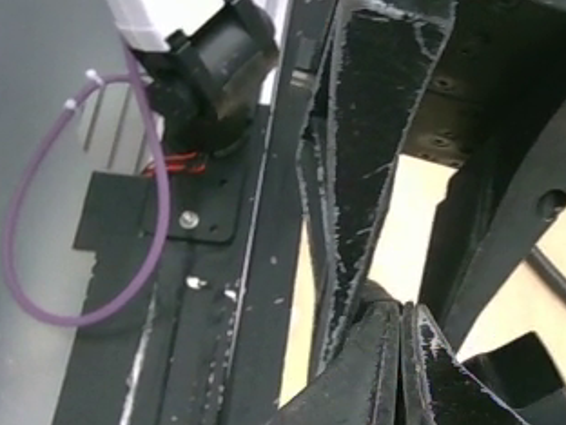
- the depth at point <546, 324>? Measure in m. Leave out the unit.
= 0.533
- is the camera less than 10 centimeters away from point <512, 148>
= No.
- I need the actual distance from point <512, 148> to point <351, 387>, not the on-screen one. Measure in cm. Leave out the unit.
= 9.4
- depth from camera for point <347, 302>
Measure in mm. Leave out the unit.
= 186
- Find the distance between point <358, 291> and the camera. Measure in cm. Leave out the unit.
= 18.6
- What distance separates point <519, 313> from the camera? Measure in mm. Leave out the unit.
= 537
